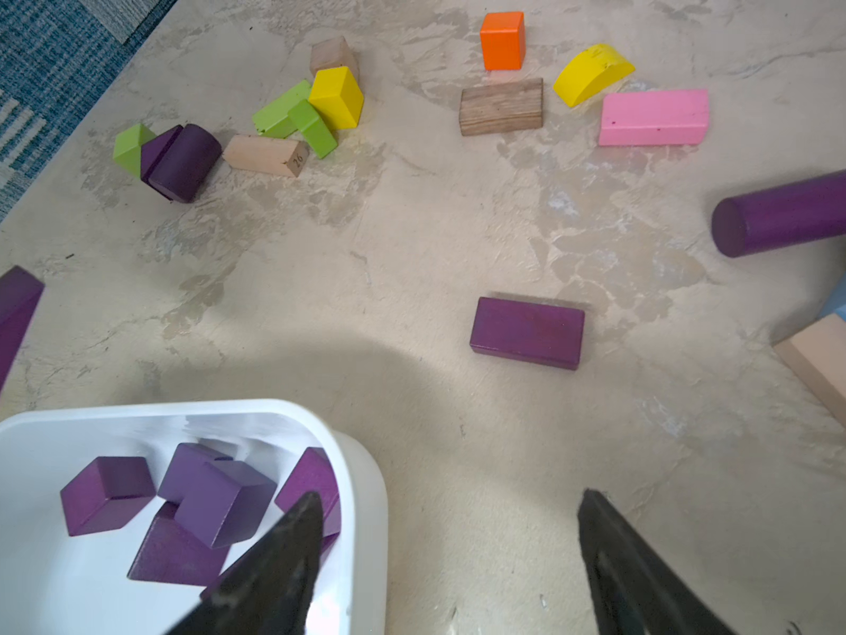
From the camera's viewpoint, on which side of the flat purple brick @ (527,333) is the purple cylinder @ (798,211) not located: right or left?
Left
Someone told to hand over the left one of the flat purple brick @ (527,333) and the purple cylinder @ (798,211), as seen in this photo, gives the flat purple brick @ (527,333). Was that wrong?
No
